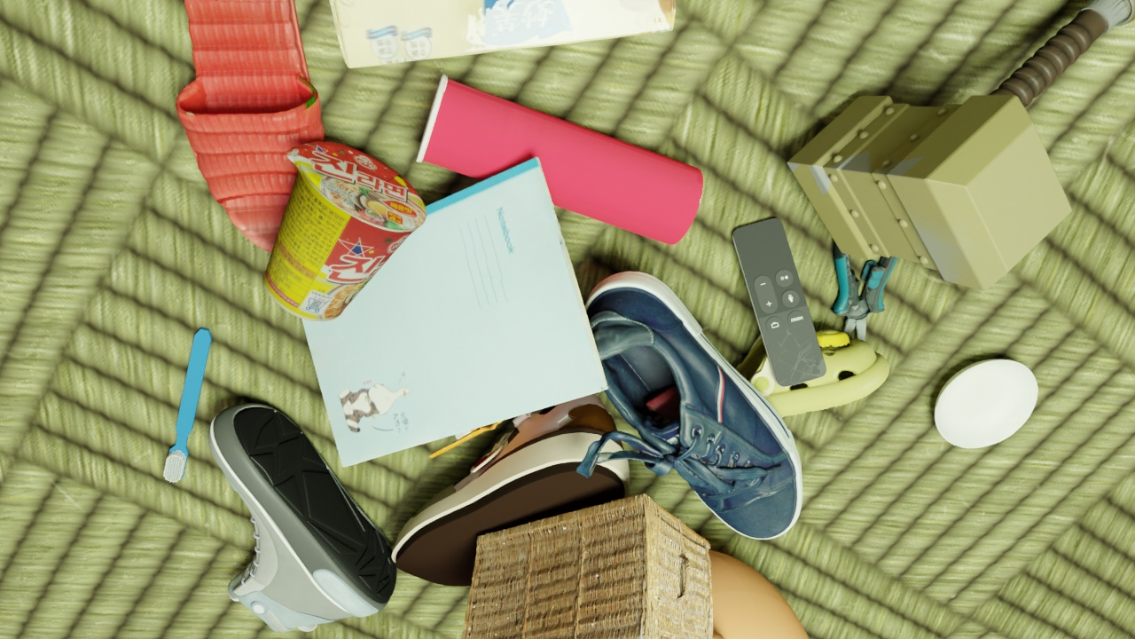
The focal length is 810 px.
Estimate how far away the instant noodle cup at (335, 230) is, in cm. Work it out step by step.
Edges: (392, 169), (275, 298)
Actual size across the view: about 13.4 cm
Apparent size = sqrt((392 - 275)^2 + (298 - 169)^2) = 174 px
Distance = focal length * actual size / apparent size = 810 * 13.4 / 174 = 62.4 cm
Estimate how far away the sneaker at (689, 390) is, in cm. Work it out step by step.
Edges: (602, 281), (780, 535)
Actual size across the view: about 25.5 cm
Apparent size = sqrt((780 - 602)^2 + (535 - 281)^2) = 310 px
Distance = focal length * actual size / apparent size = 810 * 25.5 / 310 = 66.6 cm
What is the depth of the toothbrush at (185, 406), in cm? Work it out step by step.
Edges: (206, 328), (171, 482)
Actual size across the view: about 14.6 cm
Apparent size = sqrt((206 - 171)^2 + (482 - 328)^2) = 158 px
Distance = focal length * actual size / apparent size = 810 * 14.6 / 158 = 74.8 cm
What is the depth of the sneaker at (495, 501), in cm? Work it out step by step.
Edges: (392, 555), (615, 428)
Actual size across the view: about 24.7 cm
Apparent size = sqrt((615 - 392)^2 + (555 - 428)^2) = 257 px
Distance = focal length * actual size / apparent size = 810 * 24.7 / 257 = 77.8 cm
